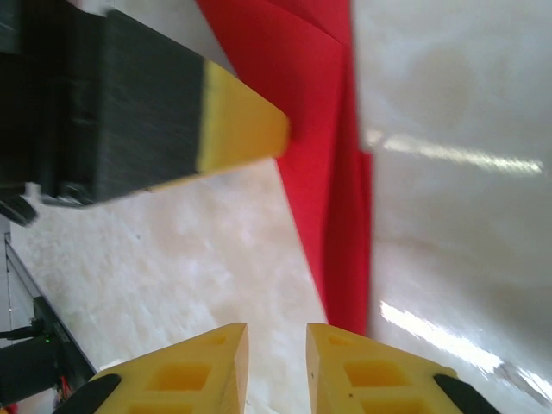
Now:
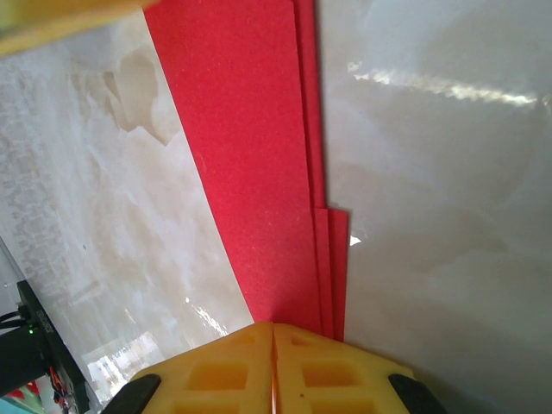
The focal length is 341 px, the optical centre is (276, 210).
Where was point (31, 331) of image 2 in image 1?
[47, 340]
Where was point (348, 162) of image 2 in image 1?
[372, 122]
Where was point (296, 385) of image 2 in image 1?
on the gripper
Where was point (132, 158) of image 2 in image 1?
hidden
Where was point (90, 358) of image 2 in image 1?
[114, 354]
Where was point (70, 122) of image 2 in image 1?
hidden
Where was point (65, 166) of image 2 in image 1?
hidden
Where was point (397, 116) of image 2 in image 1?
[398, 95]
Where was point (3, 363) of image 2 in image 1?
[19, 370]
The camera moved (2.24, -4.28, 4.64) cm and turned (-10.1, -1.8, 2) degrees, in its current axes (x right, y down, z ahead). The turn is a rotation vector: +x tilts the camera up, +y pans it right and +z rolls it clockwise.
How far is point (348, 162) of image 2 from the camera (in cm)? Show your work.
Match in image 1: (372, 122)
Lens distortion: small
With the camera's turn undone = (372, 122) rotated by (10.1, 1.8, -2) degrees = (386, 49)
Disparity in y = 49 − 162 = -113 px
Pixels from centre = 49 − 210 = -161 px
Depth = (focal length × move down − pixels from centre × move ahead) / disparity = (341 × (-4.28) − (-161) × 4.64) / (-113) = (-1459.48 − (-747.04)) / (-113) = -712.44 / (-113) = 6.3 cm
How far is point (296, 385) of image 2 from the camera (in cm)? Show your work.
Match in image 1: it moves with the camera, so can't triangulate
Depth ≈ 6.0 cm
